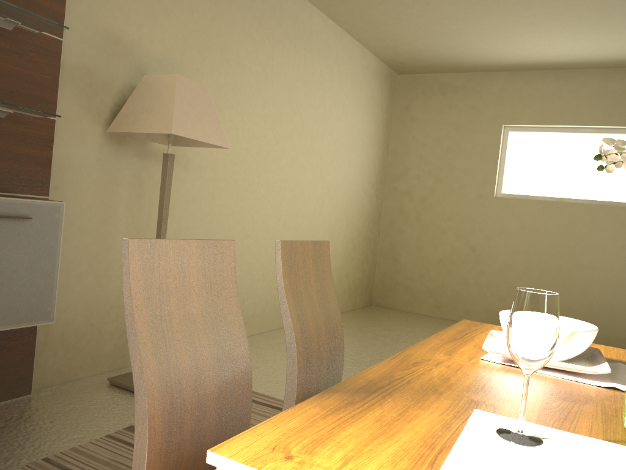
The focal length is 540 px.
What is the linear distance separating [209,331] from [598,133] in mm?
5945

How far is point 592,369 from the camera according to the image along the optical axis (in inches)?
48.0

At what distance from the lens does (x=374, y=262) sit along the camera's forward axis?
6977mm

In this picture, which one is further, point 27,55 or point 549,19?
point 549,19

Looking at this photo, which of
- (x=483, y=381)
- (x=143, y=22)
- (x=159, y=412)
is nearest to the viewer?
(x=159, y=412)

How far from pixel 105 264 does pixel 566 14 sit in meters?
4.15

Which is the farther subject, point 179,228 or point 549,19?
point 549,19

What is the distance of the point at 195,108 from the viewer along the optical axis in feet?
9.95

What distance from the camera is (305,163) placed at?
203 inches

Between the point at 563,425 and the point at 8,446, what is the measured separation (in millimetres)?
2240

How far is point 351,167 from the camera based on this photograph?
19.8 ft

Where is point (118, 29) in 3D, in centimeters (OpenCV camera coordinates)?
(-112, -118, 312)

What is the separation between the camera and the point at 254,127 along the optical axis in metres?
4.37

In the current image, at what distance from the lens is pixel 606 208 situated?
5.81m

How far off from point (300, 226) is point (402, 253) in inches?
83.6

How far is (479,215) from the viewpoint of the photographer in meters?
6.44

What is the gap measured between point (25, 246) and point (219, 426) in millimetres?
1568

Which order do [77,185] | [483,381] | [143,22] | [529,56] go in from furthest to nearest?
[529,56] > [143,22] > [77,185] > [483,381]

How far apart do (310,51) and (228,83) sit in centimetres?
128

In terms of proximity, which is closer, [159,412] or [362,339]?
[159,412]

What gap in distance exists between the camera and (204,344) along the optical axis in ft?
4.03

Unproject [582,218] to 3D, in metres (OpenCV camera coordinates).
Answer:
(2.94, -0.18, 5.91)

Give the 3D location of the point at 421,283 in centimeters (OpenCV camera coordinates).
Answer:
(135, 60, 676)
